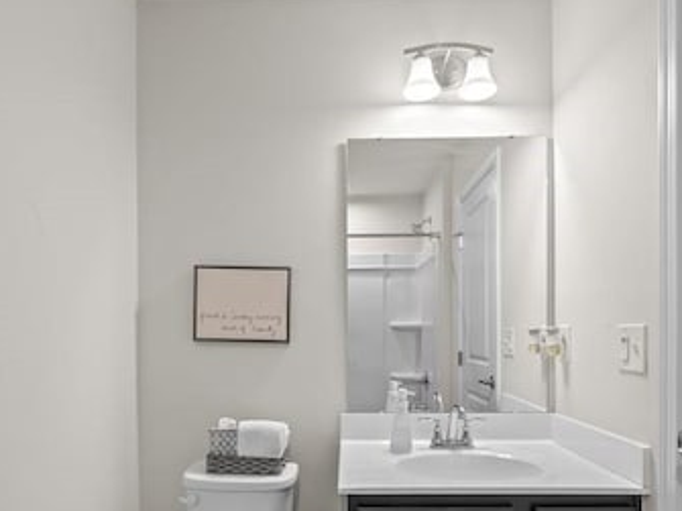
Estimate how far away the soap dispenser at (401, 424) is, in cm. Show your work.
Edge pixels: (401, 387), (400, 454)
True size: about 23.3 cm
Apparent size = sqrt((401 - 400)^2 + (454 - 387)^2) = 67 px
Focal length: about 600 px
Distance = focal length * true size / apparent size = 600 * 23.3 / 67 = 208.7 cm
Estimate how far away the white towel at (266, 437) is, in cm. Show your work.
Edge pixels: (236, 439), (290, 439)
True size: about 18.0 cm
Apparent size = 290 - 236 = 54 px
Distance = focal length * true size / apparent size = 600 * 18.0 / 54 = 200.0 cm
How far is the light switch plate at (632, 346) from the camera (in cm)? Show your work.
Edge pixels: (632, 323), (632, 374)
True size: about 13.5 cm
Apparent size = 374 - 323 = 51 px
Distance = focal length * true size / apparent size = 600 * 13.5 / 51 = 158.8 cm
